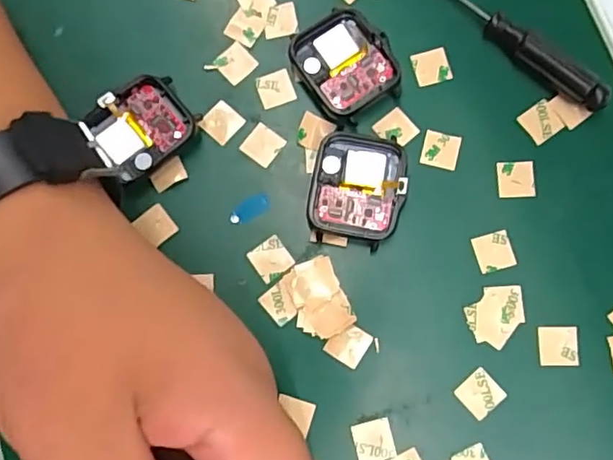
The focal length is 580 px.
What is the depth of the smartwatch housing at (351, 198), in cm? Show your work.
Edges: (390, 140), (371, 251)
Actual span ≈ 4.7 cm
Apparent span = sqrt((390 - 371)^2 + (251 - 140)^2) = 113 px
Distance = focal length * actual span / apparent span = 580 * 4.7 / 113 = 24.1 cm
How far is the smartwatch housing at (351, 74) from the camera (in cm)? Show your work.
Edges: (318, 22), (372, 106)
Actual span ≈ 4.4 cm
Apparent span = sqrt((372 - 318)^2 + (106 - 22)^2) = 100 px
Distance = focal length * actual span / apparent span = 580 * 4.4 / 100 = 25.5 cm
